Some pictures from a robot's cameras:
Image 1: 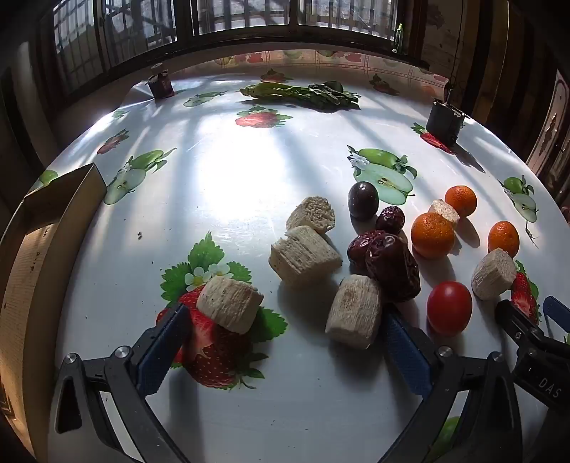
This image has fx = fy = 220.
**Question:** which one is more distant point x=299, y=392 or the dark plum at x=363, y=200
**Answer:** the dark plum at x=363, y=200

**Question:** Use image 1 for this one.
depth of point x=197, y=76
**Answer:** 432 millimetres

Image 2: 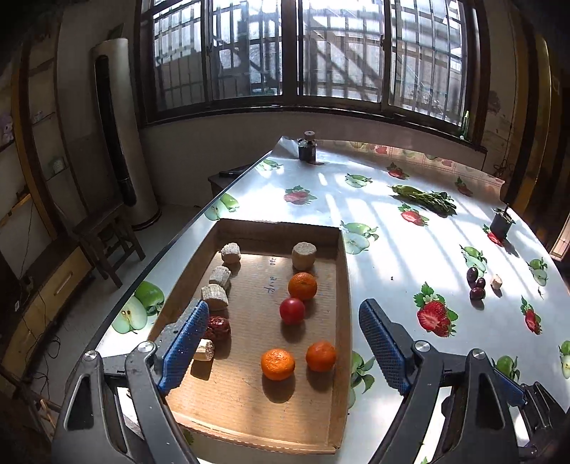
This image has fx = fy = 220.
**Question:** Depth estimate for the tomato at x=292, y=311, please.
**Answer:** 233 millimetres

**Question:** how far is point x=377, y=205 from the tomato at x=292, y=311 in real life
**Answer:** 339 millimetres

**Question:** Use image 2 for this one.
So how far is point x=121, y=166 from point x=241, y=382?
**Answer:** 1808 millimetres

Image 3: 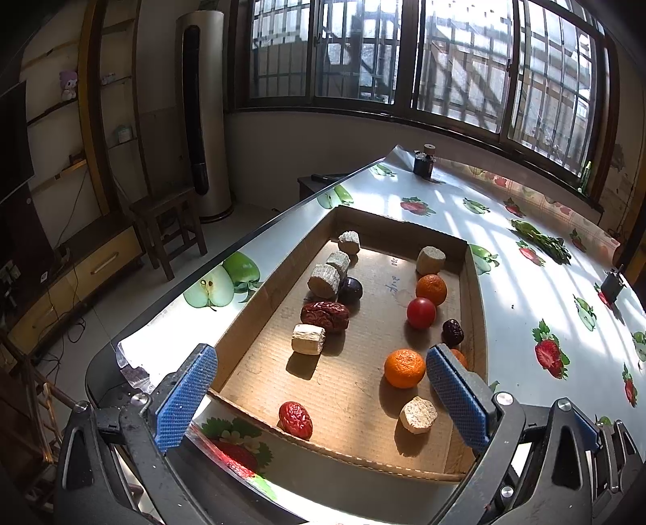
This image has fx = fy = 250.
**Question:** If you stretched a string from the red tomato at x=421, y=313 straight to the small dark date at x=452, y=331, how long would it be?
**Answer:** 41 millimetres

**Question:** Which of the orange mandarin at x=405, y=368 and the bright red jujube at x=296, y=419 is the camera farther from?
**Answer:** the orange mandarin

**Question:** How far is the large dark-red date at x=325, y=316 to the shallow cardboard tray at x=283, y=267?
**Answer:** 71 millimetres

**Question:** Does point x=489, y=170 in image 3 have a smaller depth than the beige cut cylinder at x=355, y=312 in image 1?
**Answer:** no

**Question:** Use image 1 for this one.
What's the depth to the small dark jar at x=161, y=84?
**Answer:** 379 millimetres

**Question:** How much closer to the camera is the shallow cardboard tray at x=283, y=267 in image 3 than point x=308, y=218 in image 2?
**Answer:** 170 millimetres

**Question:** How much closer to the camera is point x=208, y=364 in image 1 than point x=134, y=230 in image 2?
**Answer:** 1551 millimetres

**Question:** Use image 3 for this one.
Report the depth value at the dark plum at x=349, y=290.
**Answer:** 248 millimetres

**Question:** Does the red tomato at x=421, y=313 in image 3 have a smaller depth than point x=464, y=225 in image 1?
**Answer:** no

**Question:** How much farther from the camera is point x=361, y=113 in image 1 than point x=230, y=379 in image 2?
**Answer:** 92 millimetres

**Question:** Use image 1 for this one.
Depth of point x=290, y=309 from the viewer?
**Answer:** 114 millimetres

